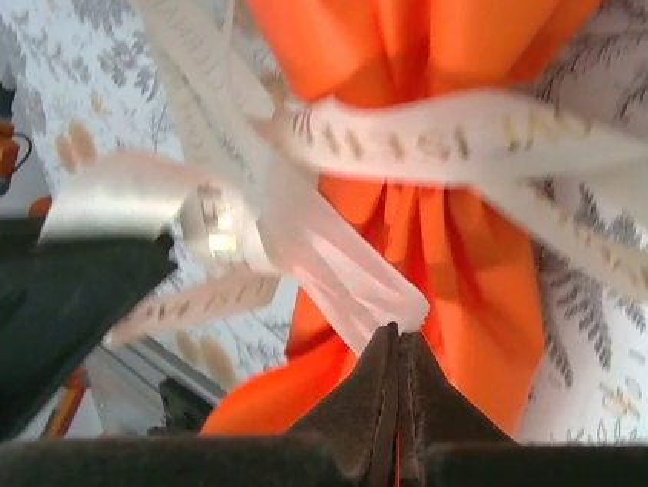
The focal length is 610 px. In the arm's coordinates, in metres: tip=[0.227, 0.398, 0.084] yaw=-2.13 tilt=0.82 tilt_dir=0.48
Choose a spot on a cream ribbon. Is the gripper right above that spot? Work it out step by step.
Cream ribbon: pixel (254, 214)
Spot straight below the gripper: (454, 311)
Offset right in the image ≈ -0.049 m
Offset up in the image ≈ 0.022 m
Image right, in the arm's axes = (cos(yaw), sin(yaw)) = (cos(-2.13), sin(-2.13)) = (-0.531, -0.848)
Image up, in the arm's axes = (-sin(yaw), cos(yaw)) = (0.848, -0.531)
Move = offset right × image right + offset up × image up = -0.049 × (-0.531, -0.848) + 0.022 × (0.848, -0.531) = (0.045, 0.030) m
New position = tip + move = (0.227, 0.398) + (0.045, 0.030) = (0.272, 0.428) m
Length of the move = √(0.045² + 0.030²) = 0.054 m
Lined up (within 0.02 m)? 0.054 ≥ 0.02, so no
